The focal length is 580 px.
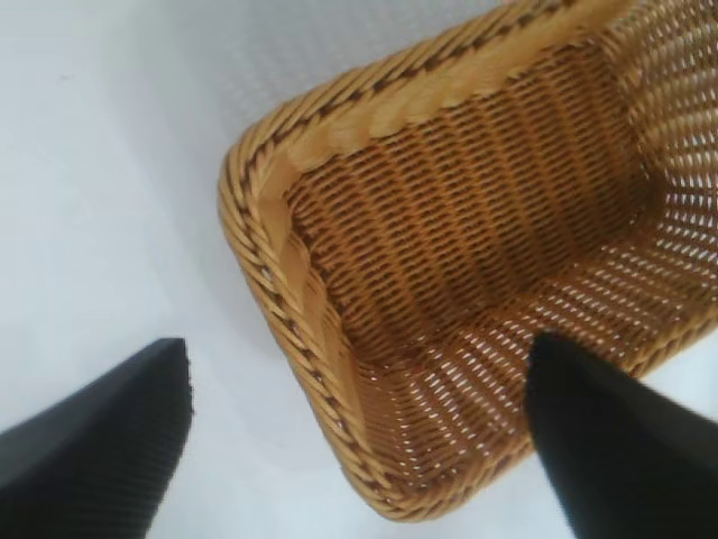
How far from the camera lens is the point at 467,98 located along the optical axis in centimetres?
31.3

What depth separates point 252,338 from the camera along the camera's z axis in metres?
0.311

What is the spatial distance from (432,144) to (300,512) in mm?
221

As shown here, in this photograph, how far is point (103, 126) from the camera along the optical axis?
0.275 meters

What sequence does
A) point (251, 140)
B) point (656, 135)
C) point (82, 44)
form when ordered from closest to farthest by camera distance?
1. point (251, 140)
2. point (82, 44)
3. point (656, 135)

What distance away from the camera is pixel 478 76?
0.976 ft

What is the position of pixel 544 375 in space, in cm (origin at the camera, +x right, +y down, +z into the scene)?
(3.5, 2.4, 11.5)

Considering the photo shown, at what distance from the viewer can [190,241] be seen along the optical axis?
294mm

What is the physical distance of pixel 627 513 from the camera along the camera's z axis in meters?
0.085

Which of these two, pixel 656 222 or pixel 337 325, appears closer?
pixel 337 325

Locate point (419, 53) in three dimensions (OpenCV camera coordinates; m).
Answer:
(0.020, -0.076, 0.219)

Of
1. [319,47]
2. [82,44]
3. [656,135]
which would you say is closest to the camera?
[82,44]

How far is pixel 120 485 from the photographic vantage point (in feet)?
0.302

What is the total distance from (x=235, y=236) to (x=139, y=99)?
0.115 m

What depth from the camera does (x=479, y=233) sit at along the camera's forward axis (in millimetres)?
333

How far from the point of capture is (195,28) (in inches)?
11.16

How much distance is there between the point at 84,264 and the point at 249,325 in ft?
0.280

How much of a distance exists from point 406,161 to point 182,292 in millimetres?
136

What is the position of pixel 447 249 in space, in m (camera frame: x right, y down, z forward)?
(0.046, -0.003, 0.327)

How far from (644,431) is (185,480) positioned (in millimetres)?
281

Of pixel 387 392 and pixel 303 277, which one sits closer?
pixel 303 277

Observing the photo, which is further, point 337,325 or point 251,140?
point 337,325
